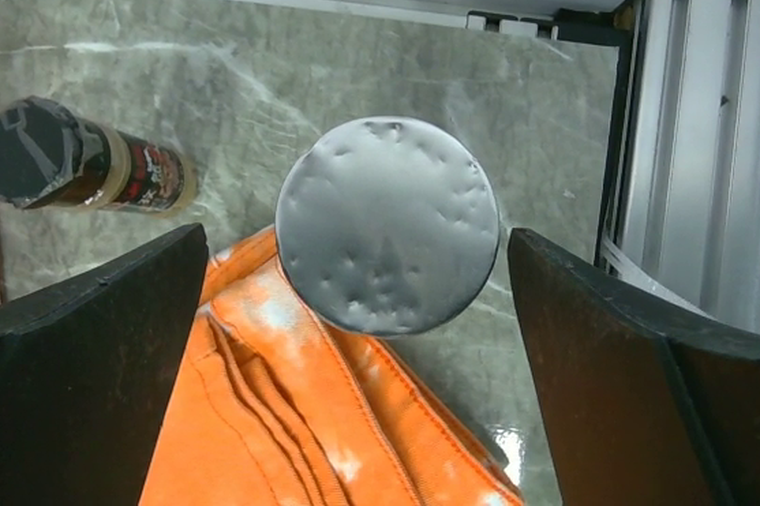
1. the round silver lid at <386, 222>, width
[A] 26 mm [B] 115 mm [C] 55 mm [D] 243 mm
C
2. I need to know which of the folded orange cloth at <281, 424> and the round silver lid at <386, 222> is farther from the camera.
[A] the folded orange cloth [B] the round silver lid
A
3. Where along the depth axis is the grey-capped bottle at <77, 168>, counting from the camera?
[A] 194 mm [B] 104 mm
A
